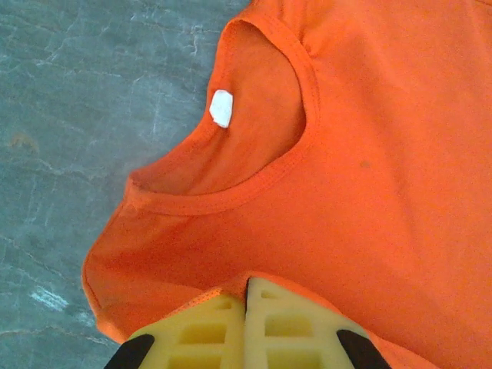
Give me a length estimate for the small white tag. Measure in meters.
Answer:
0.025
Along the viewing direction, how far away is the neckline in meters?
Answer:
0.230
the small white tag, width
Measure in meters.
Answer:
0.016
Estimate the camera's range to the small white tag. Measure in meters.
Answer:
0.219
